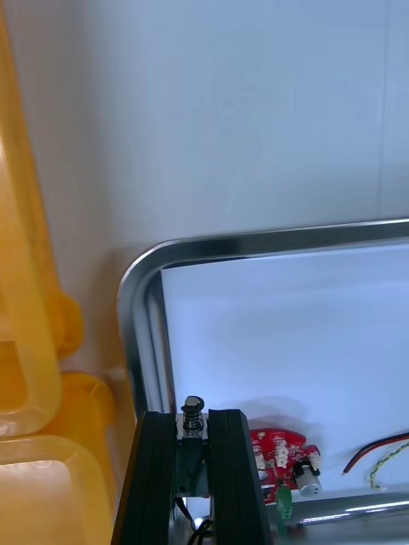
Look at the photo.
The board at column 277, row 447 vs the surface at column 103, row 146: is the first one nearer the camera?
No
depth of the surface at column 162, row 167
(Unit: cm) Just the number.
19.5
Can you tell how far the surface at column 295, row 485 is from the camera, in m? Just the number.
0.254
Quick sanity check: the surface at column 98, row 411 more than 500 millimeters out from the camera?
No
